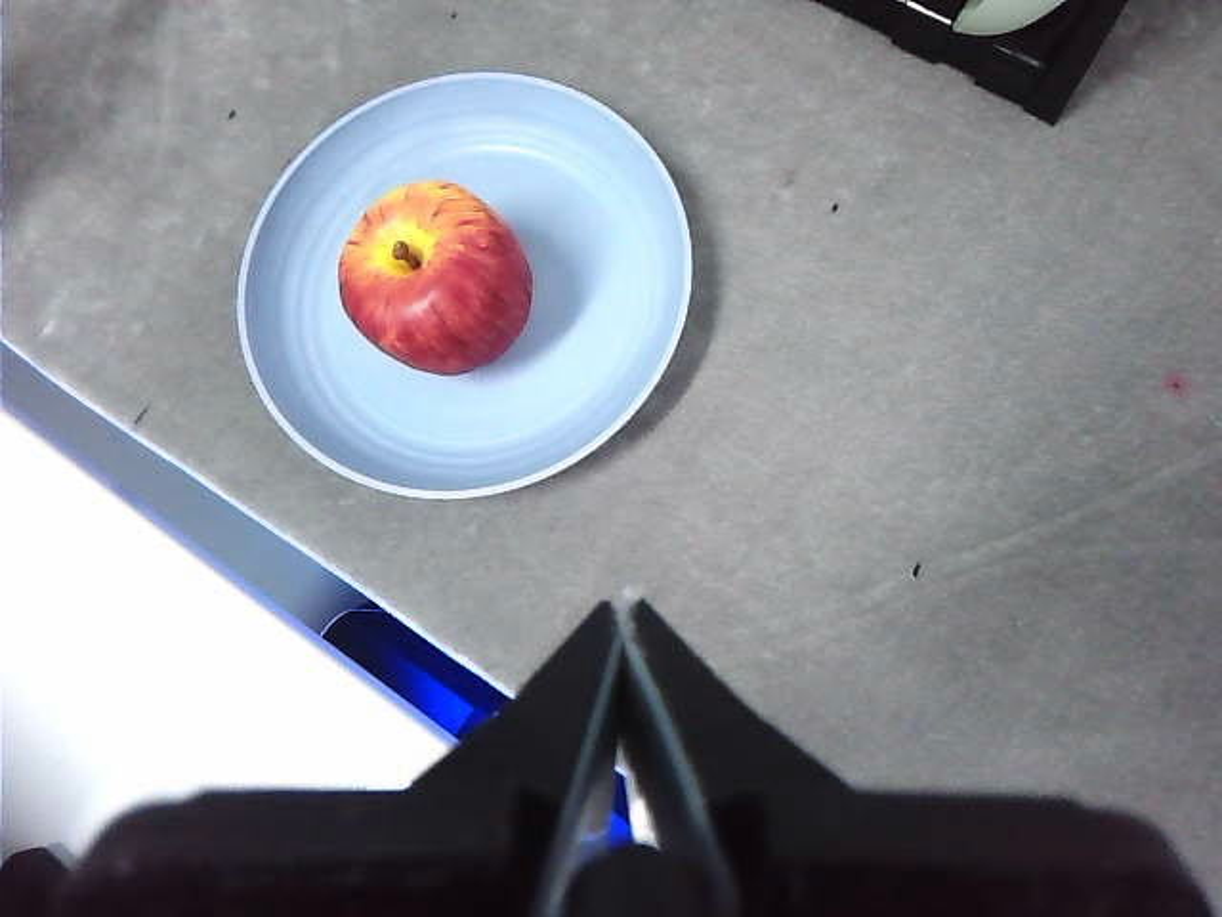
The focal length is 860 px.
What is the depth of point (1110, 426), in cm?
35.0
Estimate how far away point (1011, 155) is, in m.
0.38
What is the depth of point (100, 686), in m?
0.37
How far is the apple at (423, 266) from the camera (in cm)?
32.8
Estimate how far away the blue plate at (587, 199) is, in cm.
36.7
